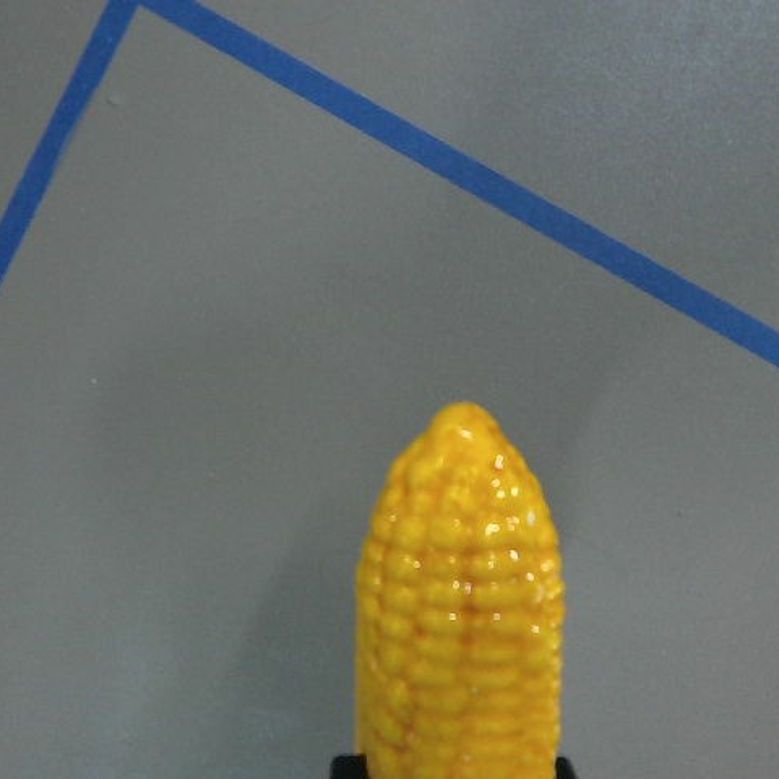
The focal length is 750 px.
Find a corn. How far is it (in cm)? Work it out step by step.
Position in the image: (458, 575)
Opposite edges: (357, 590), (562, 590)
Size in pixels = 562 − 357 = 205 px
True size ≈ 5.0 cm
Depth = focal length × true size ÷ size in pixels = 750 × 5.0 ÷ 205 = 18.3 cm
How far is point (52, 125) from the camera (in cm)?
26.0
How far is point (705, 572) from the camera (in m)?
0.262
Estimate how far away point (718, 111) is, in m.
0.244
